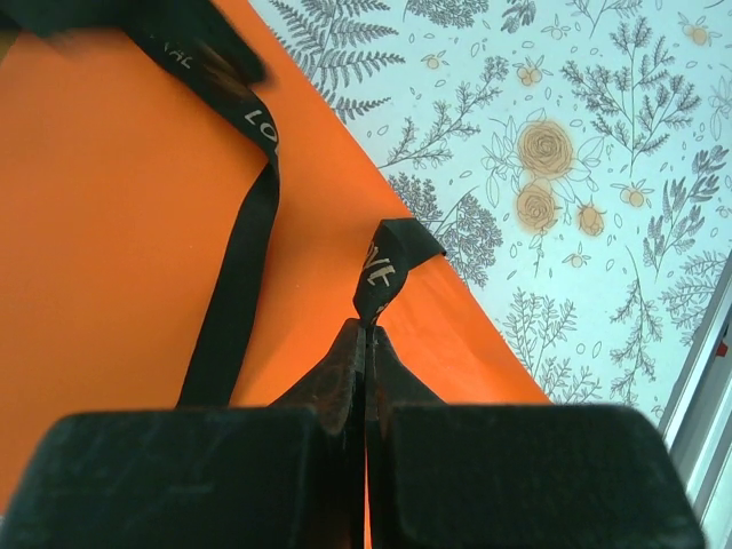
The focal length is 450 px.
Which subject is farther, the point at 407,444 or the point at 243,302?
the point at 243,302

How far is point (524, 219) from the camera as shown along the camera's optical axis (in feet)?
0.942

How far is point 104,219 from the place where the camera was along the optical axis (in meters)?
0.210

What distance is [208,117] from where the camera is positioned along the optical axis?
0.729 ft

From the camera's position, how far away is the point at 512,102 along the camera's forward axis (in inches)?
11.67

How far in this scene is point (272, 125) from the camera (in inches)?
8.79

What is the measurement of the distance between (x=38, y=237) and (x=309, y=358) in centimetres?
13.6

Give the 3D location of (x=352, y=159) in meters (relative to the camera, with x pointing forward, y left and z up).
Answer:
(0.240, 0.005, 0.062)

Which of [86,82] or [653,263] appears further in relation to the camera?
[653,263]

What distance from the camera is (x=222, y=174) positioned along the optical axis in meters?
0.221

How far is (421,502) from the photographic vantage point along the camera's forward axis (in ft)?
0.099

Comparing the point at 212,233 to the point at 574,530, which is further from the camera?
the point at 212,233

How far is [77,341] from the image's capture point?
0.202 m

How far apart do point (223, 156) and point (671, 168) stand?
0.296 meters

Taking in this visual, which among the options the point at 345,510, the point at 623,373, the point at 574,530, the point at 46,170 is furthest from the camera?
the point at 623,373

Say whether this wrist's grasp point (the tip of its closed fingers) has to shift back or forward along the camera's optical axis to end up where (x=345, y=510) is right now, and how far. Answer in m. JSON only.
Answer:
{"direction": "back", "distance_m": 0.087}

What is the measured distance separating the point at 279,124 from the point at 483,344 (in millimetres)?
156

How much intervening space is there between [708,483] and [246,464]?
36.0cm

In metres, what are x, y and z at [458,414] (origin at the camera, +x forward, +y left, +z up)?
(0.033, -0.007, -0.010)

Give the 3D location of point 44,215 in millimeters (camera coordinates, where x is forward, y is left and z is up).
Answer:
(204, 146, 28)

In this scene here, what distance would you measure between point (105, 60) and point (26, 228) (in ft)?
0.293

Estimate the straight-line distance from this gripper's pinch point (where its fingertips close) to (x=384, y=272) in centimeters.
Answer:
2.3

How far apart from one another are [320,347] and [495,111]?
7.63 inches

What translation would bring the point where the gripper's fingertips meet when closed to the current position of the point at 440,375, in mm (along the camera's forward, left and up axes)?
(77, -39, -32)

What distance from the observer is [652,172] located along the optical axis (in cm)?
30.4

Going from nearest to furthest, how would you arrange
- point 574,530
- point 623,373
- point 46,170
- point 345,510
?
point 574,530
point 345,510
point 46,170
point 623,373

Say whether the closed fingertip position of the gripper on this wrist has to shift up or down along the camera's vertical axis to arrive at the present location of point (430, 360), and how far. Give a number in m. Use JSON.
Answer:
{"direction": "down", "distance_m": 0.024}
